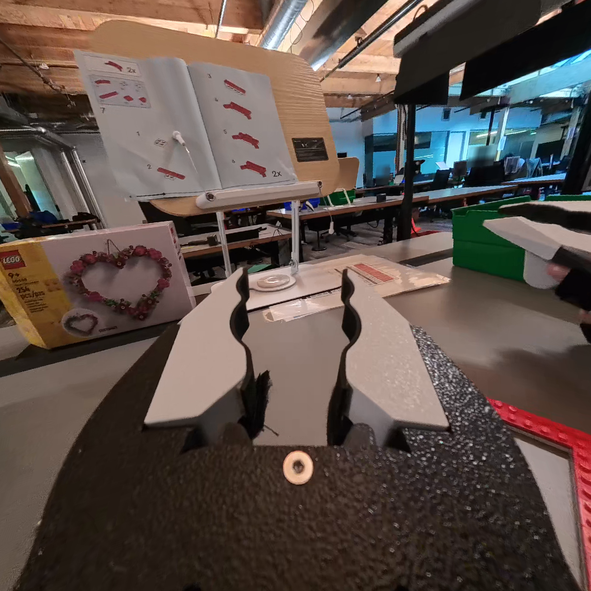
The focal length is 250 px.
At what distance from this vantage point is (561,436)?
154 millimetres

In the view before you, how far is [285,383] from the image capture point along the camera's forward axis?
0.232 meters

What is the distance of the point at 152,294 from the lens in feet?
1.158

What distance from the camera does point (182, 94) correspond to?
328 mm

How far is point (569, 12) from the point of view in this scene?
16.44 inches

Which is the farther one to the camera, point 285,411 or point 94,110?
point 94,110

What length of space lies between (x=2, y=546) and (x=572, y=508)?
0.308 metres

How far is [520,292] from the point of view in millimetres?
345

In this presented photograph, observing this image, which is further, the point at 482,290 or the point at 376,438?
the point at 482,290

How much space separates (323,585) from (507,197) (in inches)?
199.83

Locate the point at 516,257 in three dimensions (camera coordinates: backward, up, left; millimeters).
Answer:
(-369, 57, -329)

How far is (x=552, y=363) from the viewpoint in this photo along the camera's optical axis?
220mm

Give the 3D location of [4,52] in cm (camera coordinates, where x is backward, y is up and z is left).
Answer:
(-353.4, 346.4, 414.8)

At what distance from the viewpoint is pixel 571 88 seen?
4.970 meters

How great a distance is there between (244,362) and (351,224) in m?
2.010

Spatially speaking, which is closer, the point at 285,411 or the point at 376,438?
the point at 376,438

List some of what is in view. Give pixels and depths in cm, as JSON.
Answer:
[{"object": "lego set box", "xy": [92, 281], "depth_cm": 32.3}, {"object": "plastic bag", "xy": [383, 278], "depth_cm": 43.9}, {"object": "grey table", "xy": [479, 323], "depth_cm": 28.8}, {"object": "open instruction booklet", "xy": [192, 128], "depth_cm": 33.6}, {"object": "red lego plate assembly", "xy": [543, 431], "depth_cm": 15.8}]

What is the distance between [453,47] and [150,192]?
0.528m
